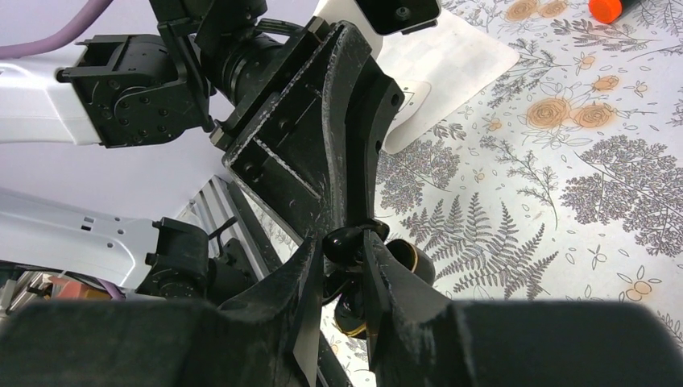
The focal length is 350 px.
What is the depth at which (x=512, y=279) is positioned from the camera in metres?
0.301

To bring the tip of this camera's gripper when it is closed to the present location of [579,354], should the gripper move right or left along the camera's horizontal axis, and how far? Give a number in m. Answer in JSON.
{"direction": "right", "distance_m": 0.021}

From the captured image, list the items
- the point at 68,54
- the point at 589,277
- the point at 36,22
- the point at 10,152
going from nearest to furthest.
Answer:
the point at 68,54 → the point at 589,277 → the point at 36,22 → the point at 10,152

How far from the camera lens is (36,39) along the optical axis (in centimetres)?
48.7

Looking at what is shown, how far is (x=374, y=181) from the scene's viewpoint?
20.2 cm

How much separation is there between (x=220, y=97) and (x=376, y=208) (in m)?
0.403

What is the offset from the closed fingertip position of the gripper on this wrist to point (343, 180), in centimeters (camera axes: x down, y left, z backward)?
(-2.7, 0.0, -1.9)

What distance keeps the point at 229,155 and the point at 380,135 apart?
90 millimetres

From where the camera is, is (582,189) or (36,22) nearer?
(582,189)

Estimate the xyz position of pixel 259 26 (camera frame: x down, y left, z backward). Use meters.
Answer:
(-0.113, 0.056, -0.228)

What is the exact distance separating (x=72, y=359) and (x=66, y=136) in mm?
281

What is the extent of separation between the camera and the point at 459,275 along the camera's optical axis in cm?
33.0

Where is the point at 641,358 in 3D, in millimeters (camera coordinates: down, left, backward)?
(14, -26, -30)

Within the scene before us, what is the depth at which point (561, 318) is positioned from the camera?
0.032 metres

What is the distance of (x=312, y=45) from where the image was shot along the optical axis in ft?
0.611

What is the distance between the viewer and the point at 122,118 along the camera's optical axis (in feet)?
0.802

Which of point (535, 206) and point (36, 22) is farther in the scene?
point (36, 22)

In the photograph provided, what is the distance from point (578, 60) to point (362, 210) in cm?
33.6

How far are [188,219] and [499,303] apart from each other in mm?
732

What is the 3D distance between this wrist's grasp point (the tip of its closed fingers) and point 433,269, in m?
0.050

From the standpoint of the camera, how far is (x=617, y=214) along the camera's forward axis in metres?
0.280

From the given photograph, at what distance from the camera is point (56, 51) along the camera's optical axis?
24.1 centimetres

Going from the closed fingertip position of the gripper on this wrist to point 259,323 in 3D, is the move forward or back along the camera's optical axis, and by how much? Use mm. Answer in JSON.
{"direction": "back", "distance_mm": 109}

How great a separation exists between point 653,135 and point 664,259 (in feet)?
0.362

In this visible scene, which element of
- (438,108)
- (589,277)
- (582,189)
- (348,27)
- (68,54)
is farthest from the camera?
(438,108)

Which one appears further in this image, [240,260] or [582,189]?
[240,260]

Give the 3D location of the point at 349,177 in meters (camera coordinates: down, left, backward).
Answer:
(-0.011, -0.003, -0.197)
